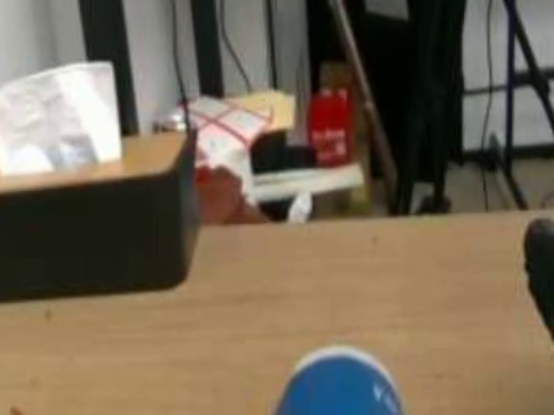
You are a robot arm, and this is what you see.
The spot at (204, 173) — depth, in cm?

100.3 centimetres

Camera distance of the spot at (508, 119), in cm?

253.0 centimetres

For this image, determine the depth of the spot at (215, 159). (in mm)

1055 millimetres

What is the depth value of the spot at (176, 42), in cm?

120.1 centimetres

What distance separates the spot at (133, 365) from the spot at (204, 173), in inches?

21.1 inches

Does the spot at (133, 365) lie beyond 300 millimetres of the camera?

Yes

